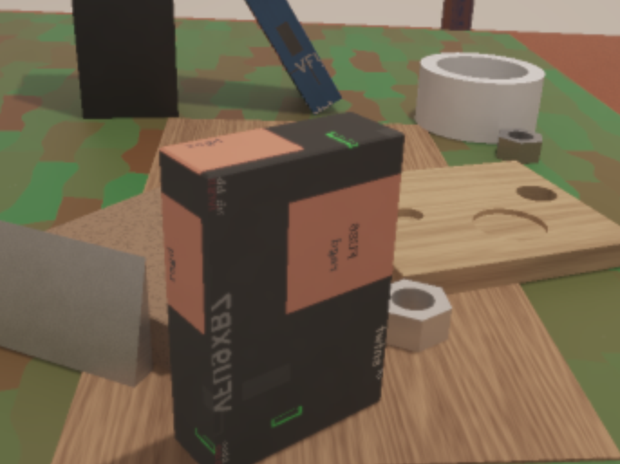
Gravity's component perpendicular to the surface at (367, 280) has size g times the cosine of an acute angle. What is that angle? 90°
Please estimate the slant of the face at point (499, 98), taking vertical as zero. 0°
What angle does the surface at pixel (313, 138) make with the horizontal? 0°
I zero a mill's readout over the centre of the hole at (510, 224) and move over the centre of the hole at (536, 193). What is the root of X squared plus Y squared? 2 inches
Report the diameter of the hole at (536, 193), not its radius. 1 inch
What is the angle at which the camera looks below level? 26°
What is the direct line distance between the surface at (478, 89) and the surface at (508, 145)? 2 inches
